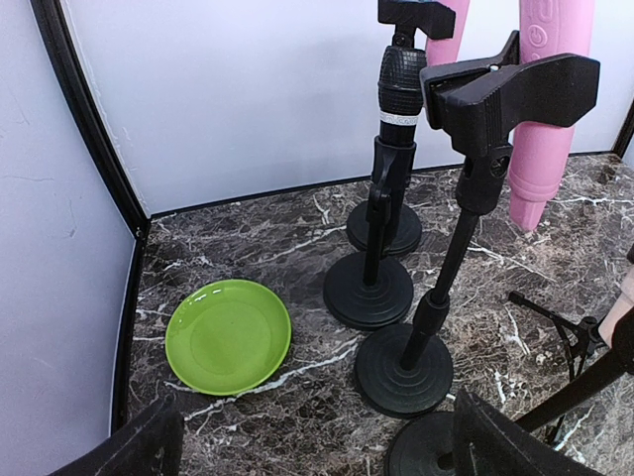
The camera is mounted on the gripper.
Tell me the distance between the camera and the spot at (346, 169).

roughly 58.3 centimetres

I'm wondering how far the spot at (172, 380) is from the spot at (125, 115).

roughly 38.2 centimetres

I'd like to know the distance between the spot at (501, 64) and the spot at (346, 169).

roughly 47.4 centimetres

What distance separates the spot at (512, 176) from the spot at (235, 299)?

roughly 34.1 centimetres

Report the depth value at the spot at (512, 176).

roughly 16.2 centimetres

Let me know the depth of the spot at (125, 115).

roughly 44.1 centimetres

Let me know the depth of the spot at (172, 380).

roughly 34.9 centimetres

